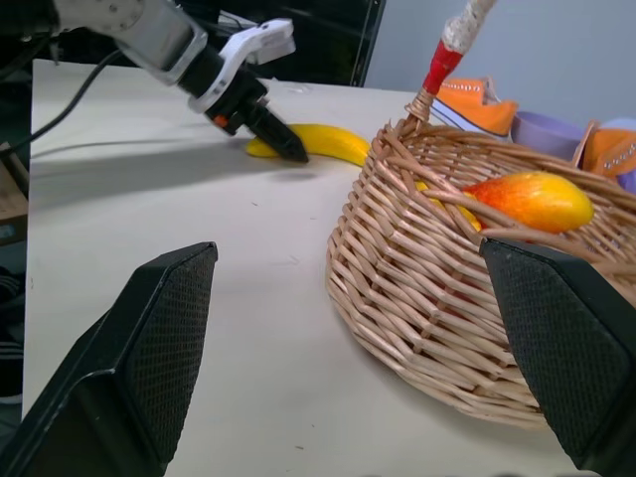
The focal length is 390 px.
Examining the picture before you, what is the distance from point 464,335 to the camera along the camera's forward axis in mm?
180

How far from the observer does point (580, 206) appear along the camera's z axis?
256 mm

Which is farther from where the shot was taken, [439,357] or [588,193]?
[588,193]

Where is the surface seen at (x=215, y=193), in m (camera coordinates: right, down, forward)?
(-0.086, -0.039, 0.346)

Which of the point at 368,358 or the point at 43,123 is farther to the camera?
the point at 43,123

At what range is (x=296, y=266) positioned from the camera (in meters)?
0.284

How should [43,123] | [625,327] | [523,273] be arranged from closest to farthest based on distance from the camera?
[625,327] → [523,273] → [43,123]

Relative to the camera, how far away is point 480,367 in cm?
18.1

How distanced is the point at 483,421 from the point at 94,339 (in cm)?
20.3

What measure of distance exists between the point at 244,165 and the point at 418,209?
0.260 m

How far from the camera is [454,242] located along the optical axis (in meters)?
0.171

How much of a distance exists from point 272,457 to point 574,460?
13.3 cm

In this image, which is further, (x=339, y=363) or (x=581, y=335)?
(x=339, y=363)

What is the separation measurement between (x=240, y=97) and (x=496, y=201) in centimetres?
24.6

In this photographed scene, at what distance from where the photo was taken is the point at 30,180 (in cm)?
30.5

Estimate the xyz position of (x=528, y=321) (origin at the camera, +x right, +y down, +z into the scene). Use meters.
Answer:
(0.045, 0.018, 0.082)

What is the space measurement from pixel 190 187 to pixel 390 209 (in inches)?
8.25

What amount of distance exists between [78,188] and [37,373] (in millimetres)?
173

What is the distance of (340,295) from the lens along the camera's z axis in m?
0.229

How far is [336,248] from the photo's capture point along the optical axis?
0.239 metres

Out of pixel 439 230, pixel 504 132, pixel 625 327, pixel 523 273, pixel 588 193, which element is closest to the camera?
pixel 625 327

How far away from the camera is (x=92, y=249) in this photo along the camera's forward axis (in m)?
0.257

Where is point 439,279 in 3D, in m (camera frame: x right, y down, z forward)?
(0.058, 0.019, 0.179)
